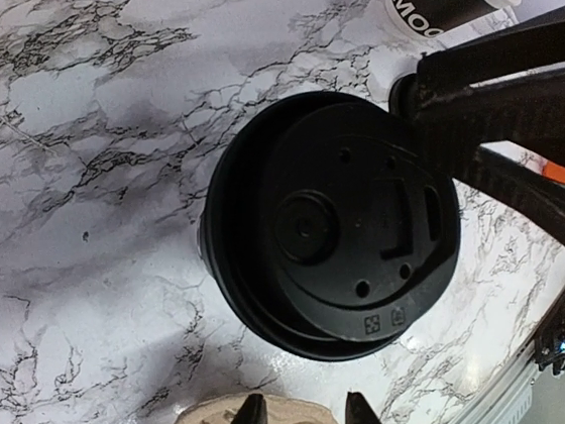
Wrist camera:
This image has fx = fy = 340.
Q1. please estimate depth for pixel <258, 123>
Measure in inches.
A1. 4 inches

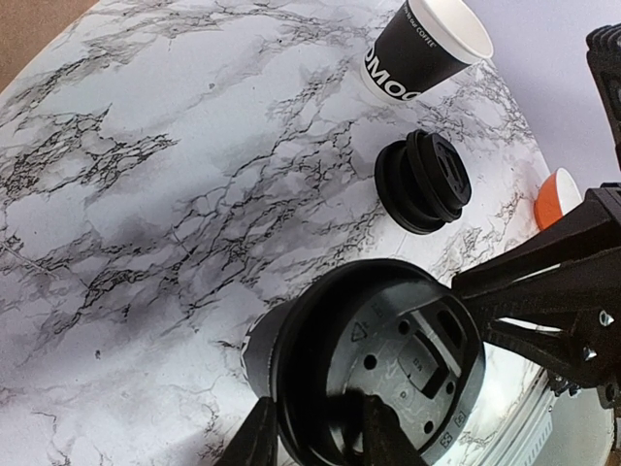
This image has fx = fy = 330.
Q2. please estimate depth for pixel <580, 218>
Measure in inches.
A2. 4 inches

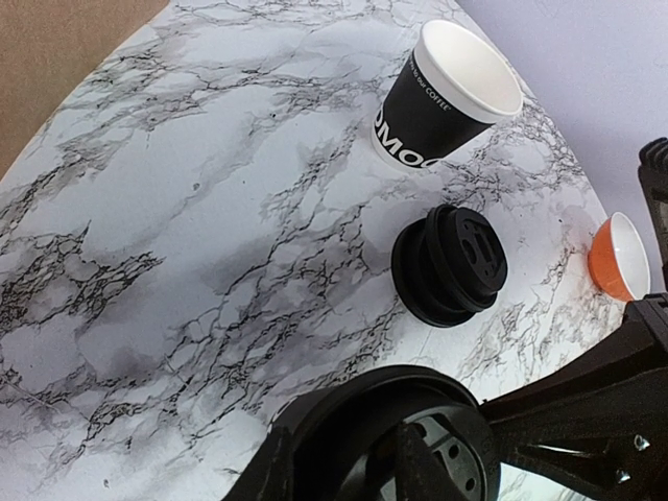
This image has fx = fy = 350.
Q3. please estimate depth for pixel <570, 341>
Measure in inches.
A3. 13 inches

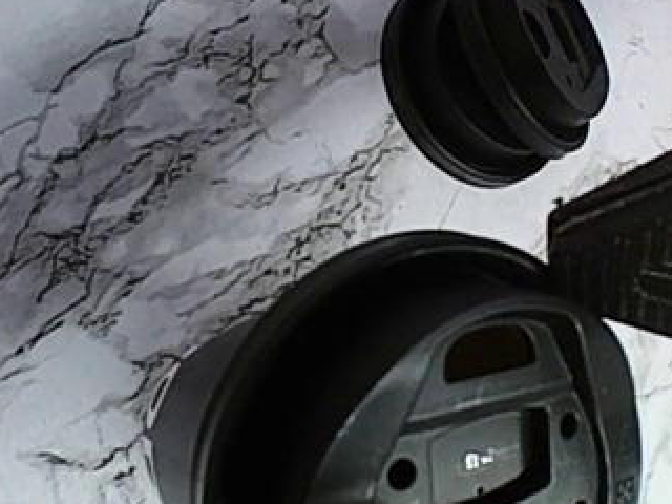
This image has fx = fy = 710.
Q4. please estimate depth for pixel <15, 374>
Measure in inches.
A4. 7 inches

